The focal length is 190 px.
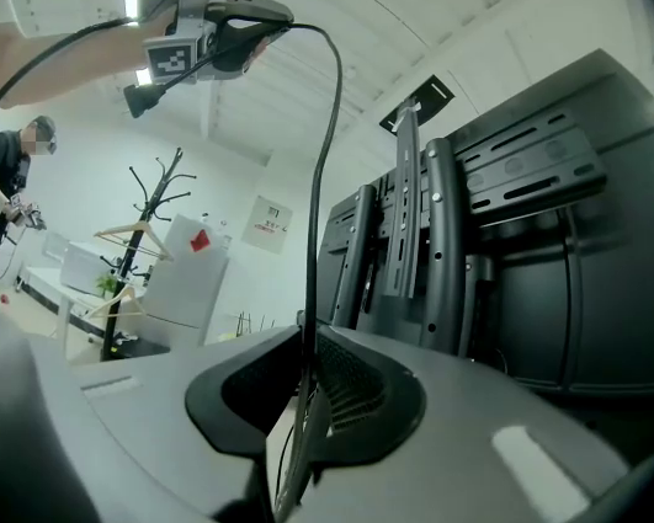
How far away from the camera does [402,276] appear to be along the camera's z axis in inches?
12.73

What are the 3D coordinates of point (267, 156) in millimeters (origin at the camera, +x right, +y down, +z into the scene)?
(-809, -1448, 2235)

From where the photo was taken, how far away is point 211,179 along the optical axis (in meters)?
1.820

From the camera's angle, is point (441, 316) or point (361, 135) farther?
point (361, 135)

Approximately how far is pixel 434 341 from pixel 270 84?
212.5 centimetres

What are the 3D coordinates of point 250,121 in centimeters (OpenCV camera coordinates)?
(-88.0, -164.1, 169.3)

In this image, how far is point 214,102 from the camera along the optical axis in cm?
136.0

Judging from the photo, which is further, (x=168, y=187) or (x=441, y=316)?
(x=168, y=187)

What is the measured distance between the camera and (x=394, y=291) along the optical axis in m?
0.328

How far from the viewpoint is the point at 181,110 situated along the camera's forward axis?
1.440 metres

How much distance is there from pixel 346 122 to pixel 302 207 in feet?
3.702

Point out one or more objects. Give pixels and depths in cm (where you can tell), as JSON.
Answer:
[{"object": "person", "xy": [5, 158]}, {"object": "white cabinet", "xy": [177, 283], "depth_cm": 119.6}, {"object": "thin black cable", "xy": [325, 148]}]

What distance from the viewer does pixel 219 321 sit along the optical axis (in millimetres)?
1676

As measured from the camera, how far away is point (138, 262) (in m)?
1.372

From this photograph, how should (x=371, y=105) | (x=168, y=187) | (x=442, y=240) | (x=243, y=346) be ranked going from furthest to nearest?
1. (x=168, y=187)
2. (x=371, y=105)
3. (x=442, y=240)
4. (x=243, y=346)

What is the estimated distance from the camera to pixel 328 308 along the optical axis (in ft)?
2.200

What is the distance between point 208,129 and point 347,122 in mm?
1687

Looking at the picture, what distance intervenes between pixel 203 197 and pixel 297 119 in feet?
4.548
